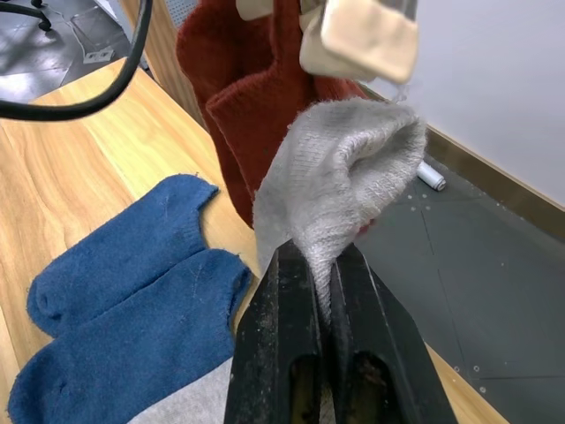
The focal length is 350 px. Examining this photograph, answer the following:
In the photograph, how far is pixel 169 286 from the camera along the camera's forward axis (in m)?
0.270

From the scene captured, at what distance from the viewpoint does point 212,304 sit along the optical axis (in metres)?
0.255

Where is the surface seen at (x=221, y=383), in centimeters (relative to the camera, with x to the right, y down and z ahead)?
(-4.2, 11.5, 22.4)

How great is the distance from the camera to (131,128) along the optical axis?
1.327 ft

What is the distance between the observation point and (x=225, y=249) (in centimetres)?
29.3

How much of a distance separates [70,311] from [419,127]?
286mm

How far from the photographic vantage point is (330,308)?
70mm

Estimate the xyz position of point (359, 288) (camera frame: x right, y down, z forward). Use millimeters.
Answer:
(14, 15, 66)

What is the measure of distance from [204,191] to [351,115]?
0.259m

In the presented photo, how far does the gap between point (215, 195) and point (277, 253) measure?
0.263 m

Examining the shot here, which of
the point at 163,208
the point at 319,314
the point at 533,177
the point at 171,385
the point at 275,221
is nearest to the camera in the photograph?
the point at 319,314

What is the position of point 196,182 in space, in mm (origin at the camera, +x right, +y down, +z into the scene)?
(-86, -24, 332)

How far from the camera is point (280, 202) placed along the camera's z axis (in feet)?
0.334

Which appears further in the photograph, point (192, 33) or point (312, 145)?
point (192, 33)

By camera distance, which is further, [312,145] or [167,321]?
[167,321]

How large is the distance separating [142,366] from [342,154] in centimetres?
23.0

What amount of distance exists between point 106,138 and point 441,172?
936 mm

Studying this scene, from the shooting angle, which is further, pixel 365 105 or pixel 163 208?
pixel 163 208

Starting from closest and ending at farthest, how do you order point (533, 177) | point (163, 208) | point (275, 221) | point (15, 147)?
point (275, 221) → point (163, 208) → point (15, 147) → point (533, 177)

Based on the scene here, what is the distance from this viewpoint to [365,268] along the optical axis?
0.228 ft

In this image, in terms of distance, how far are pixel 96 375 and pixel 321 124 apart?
0.243 m

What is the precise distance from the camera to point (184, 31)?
0.417 feet

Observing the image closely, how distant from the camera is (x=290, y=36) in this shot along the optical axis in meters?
0.108
